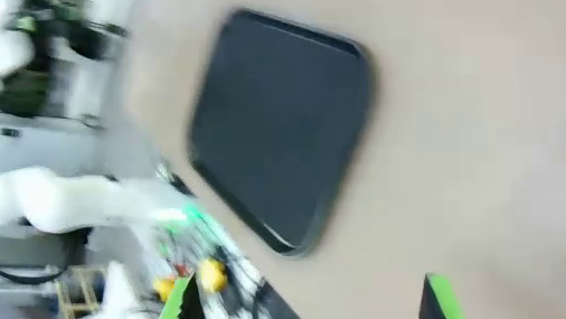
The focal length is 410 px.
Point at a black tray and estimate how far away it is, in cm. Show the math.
Pixel: (285, 96)
Edge pixels: (246, 223), (307, 28)
Apparent size = √((307 − 246)² + (223 − 28)²) = 204 px
Physical size ≈ 26.5 cm
Distance = focal length × physical size / apparent size = 410 × 26.5 / 204 = 53.3 cm
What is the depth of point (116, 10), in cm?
358.5
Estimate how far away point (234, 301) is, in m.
0.797
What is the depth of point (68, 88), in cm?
366.5
